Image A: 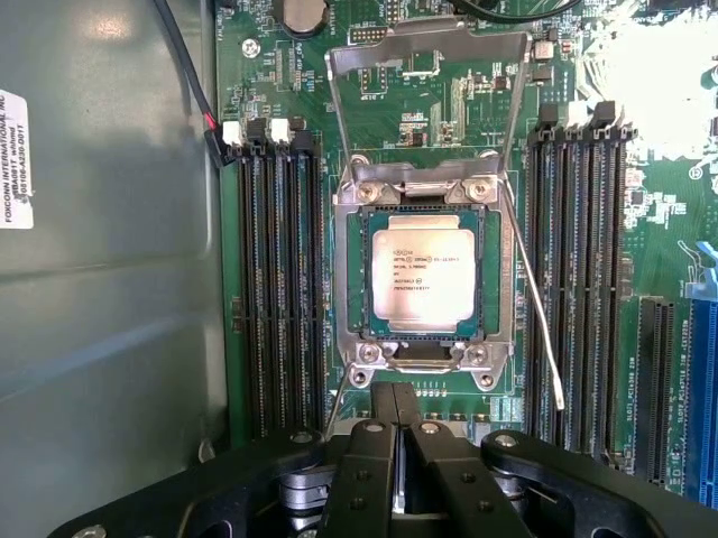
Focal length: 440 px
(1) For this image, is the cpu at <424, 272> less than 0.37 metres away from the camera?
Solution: Yes.
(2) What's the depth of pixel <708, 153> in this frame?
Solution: ~0.177 metres.
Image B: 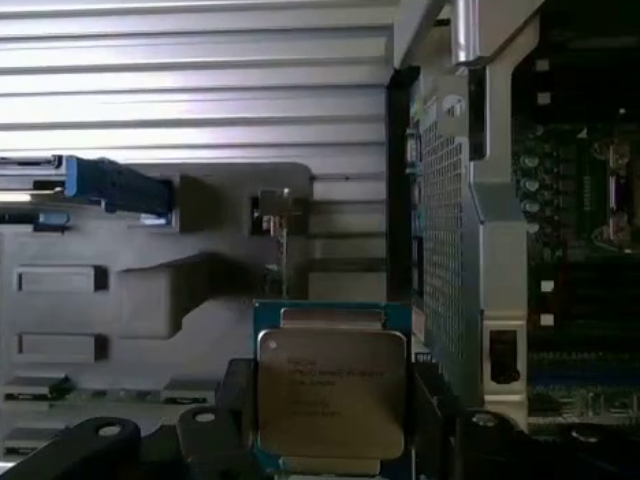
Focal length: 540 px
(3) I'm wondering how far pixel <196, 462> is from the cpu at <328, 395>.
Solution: ~0.058 metres.
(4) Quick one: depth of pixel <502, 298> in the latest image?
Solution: ~0.201 metres.
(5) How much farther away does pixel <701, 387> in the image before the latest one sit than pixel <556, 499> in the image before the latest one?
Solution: ~0.087 metres.
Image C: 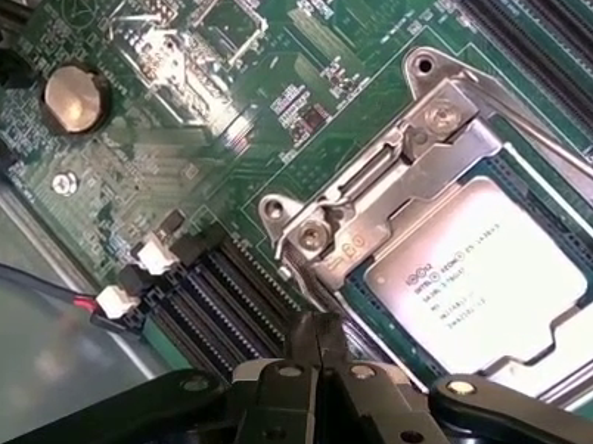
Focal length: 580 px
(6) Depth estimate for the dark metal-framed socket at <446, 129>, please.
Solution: ~0.143 metres.
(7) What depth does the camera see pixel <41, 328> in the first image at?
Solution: ~0.107 metres.
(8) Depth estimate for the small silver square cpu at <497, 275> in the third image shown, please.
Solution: ~0.147 metres.
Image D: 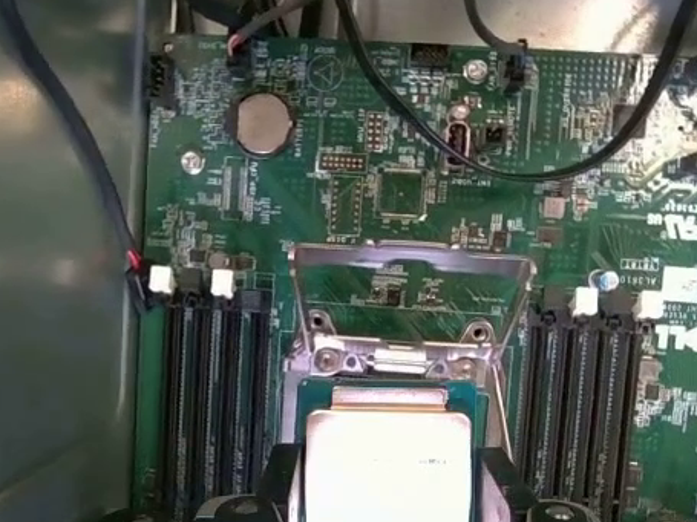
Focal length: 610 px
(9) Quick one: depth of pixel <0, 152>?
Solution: ~0.135 metres.
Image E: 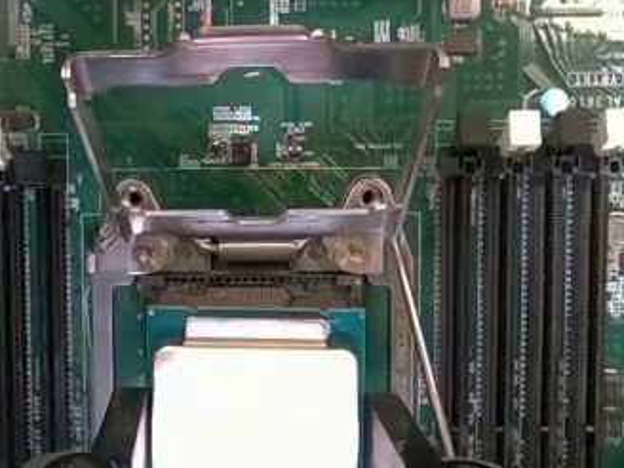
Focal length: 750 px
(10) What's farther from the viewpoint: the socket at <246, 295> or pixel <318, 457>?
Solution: The socket at <246, 295>.
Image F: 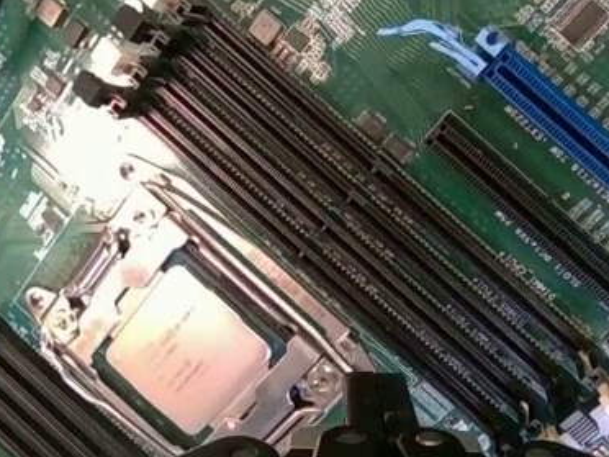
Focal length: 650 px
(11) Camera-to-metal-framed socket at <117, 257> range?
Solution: ~0.191 metres.
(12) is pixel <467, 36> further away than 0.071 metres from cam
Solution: Yes.
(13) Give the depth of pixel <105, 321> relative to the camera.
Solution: ~0.196 metres.
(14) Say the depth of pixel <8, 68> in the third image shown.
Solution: ~0.165 metres.
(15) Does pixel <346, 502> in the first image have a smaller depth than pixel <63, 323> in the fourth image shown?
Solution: Yes.
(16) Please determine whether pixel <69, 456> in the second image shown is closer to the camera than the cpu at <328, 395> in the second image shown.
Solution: Yes.
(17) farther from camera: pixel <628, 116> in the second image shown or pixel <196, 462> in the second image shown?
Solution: Pixel <628, 116> in the second image shown.
